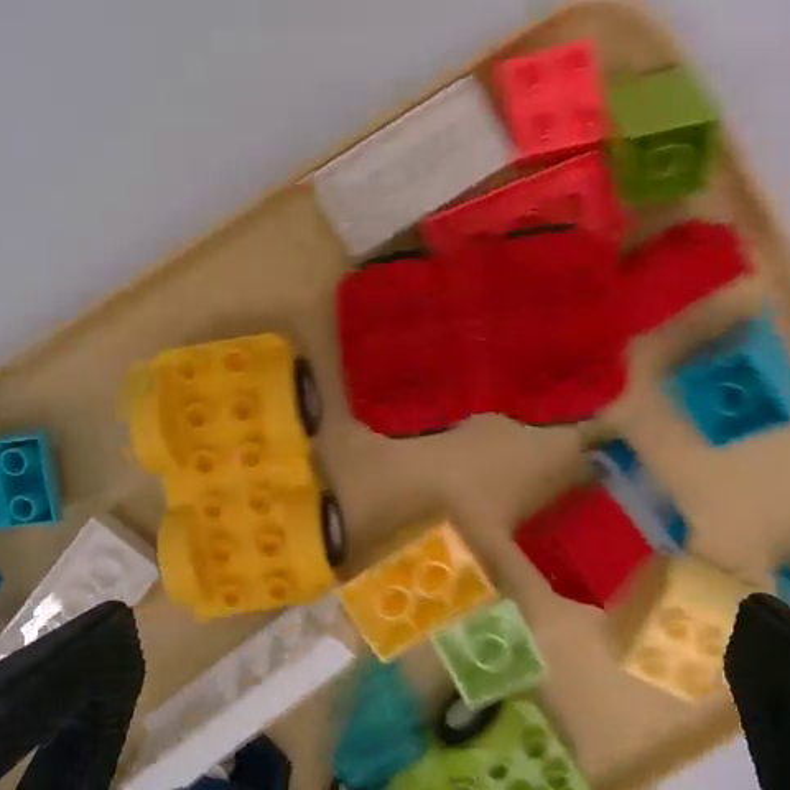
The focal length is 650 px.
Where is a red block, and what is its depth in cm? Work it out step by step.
Position in the image: (553, 97)
Edges: (542, 52), (567, 154)
Size in the image = sqrt((567 - 542)**2 + (154 - 52)**2) = 105 px
Actual size ~ 3.5 cm
Depth = focal length * actual size / size in the image = 650 * 3.5 / 105 = 21.7 cm
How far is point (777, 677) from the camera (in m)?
0.082
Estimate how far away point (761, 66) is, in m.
0.233
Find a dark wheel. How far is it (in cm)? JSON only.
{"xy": [461, 724], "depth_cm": 24.1}
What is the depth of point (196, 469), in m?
0.214
